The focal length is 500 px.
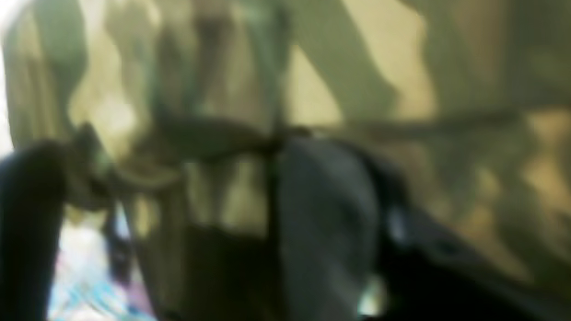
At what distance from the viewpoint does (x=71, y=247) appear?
15.6cm

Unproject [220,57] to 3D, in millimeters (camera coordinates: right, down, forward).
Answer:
(-20, -30, 151)

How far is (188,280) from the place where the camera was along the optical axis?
0.490ft

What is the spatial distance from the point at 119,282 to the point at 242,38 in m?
0.09

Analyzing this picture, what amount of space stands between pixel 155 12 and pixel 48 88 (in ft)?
0.14

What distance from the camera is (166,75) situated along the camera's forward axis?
0.15m

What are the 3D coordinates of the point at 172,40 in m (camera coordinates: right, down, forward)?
(-0.034, -0.036, 0.150)

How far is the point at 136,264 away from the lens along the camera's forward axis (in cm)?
15.3

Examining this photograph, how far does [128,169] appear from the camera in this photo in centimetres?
14.9

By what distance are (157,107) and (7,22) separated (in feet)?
0.24

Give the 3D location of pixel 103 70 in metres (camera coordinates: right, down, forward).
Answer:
(-0.056, -0.028, 0.150)

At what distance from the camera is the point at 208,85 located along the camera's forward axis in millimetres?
151

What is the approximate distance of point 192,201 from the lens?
0.15 meters

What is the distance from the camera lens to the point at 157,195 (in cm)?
15.0

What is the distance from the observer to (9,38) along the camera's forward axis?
0.548 ft
